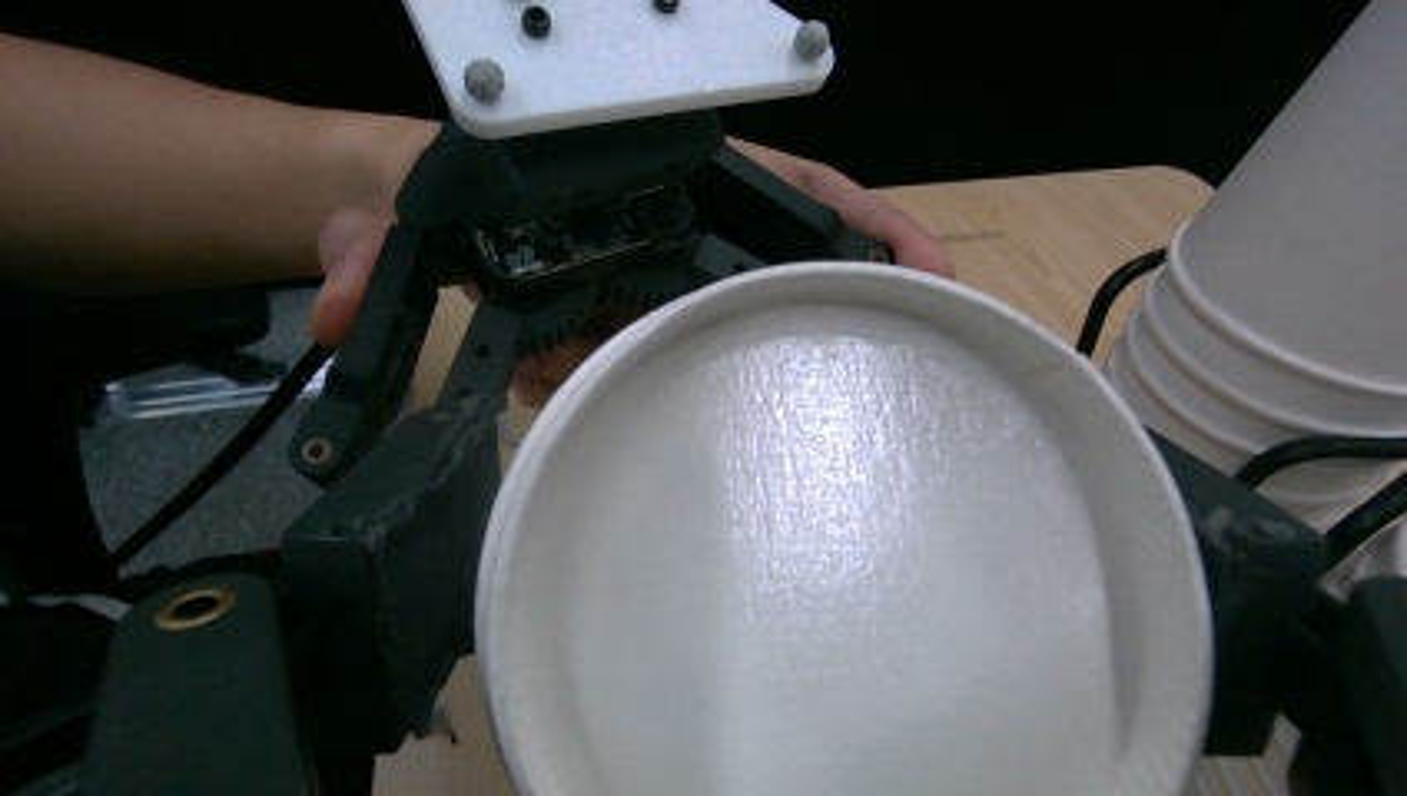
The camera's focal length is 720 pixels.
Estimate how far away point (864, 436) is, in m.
0.078
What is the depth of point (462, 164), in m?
0.150
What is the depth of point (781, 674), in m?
0.072
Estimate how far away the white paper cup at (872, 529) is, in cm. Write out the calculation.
Actual size: about 6.7 cm
Opposite edges: (489, 529), (1189, 529)
Apparent size = 1189 - 489 = 700 px
Distance = focal length * actual size / apparent size = 720 * 6.7 / 700 = 6.9 cm
